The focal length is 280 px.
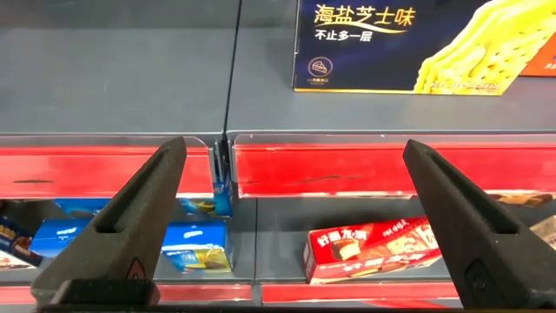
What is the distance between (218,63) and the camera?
0.815 feet

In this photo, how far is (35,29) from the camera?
0.272 m

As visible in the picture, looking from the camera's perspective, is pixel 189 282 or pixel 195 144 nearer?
pixel 195 144

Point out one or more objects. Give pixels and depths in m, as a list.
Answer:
- dark blue cracker box (417, 43): 0.193 m

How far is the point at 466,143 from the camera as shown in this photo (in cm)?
19.8

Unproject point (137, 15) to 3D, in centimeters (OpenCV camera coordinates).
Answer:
(-14.3, -14.4, 28.8)

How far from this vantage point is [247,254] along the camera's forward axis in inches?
22.24

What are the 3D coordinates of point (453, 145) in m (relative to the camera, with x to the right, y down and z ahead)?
(0.124, -0.007, 0.199)

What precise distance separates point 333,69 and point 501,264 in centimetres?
16.9

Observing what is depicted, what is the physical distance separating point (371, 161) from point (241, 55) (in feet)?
0.483

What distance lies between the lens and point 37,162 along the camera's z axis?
0.202 meters

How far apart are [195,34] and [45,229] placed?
0.405 m

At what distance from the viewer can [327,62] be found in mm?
206

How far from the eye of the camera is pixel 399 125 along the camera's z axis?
0.682 feet

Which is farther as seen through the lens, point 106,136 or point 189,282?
point 189,282

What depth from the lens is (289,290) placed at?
21.15 inches

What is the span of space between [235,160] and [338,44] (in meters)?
0.108
